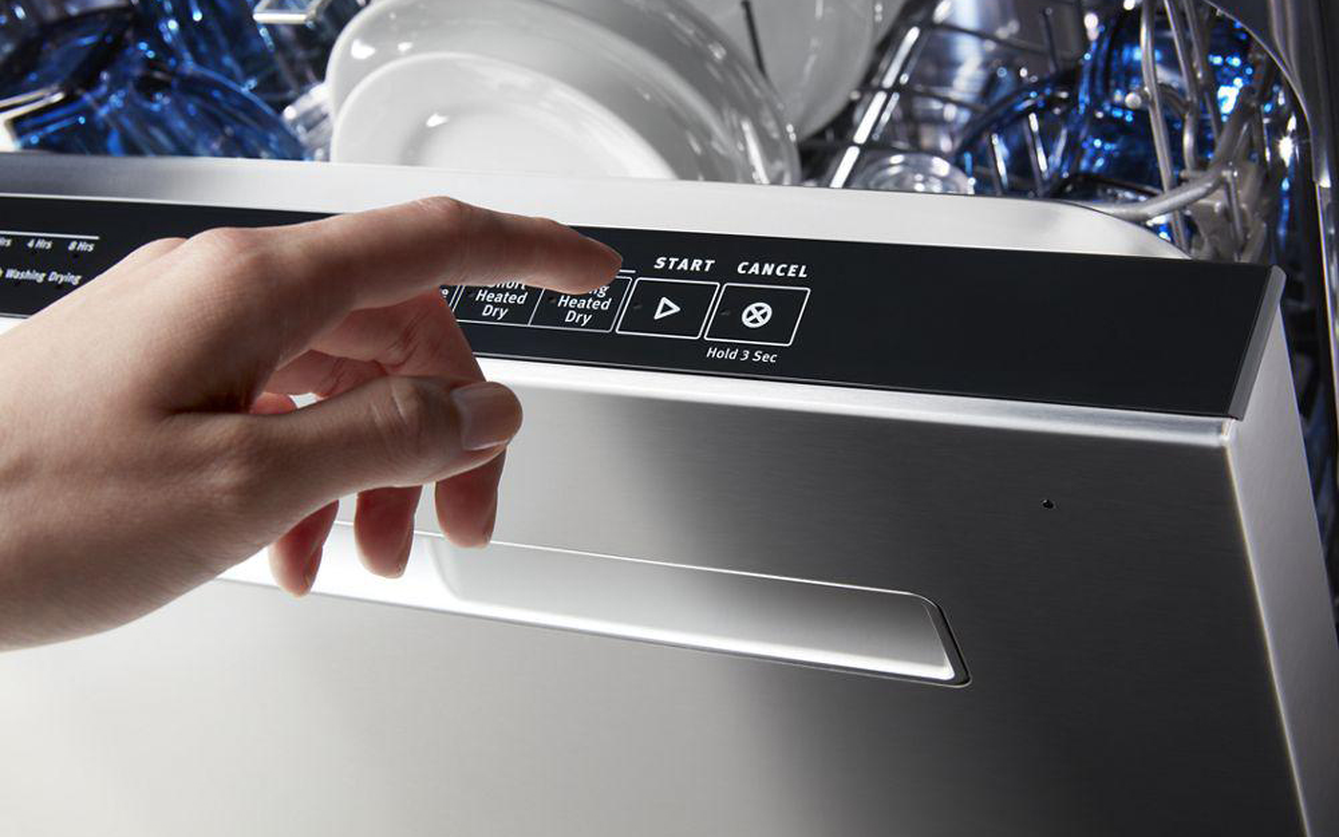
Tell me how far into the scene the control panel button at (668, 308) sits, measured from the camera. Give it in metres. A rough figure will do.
0.45 m
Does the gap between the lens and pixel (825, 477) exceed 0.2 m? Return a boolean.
True
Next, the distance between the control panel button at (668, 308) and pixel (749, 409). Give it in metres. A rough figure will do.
0.04 m
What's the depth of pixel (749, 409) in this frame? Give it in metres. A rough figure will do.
0.43 m
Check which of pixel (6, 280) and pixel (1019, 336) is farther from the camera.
Pixel (6, 280)
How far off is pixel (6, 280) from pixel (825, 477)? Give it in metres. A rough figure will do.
0.22 m
